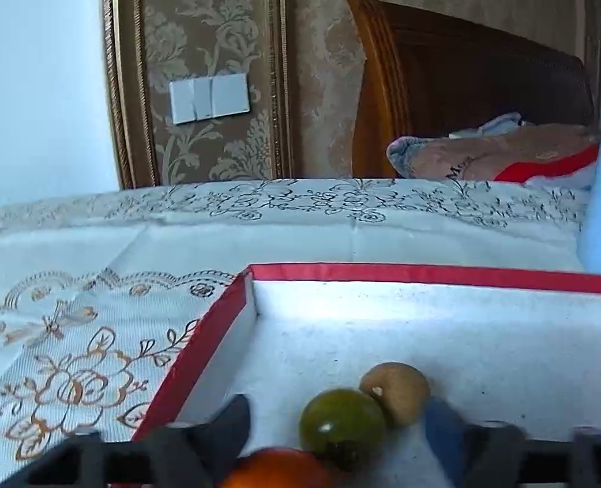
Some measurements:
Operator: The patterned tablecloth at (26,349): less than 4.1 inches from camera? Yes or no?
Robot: no
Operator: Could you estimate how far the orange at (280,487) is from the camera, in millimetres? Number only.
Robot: 112
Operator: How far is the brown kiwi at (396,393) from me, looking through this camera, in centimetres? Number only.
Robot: 16.8
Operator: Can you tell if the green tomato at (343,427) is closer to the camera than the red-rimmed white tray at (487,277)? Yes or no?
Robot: yes
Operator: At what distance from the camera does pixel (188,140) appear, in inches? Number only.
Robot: 34.7
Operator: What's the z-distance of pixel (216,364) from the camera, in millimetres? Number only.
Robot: 204
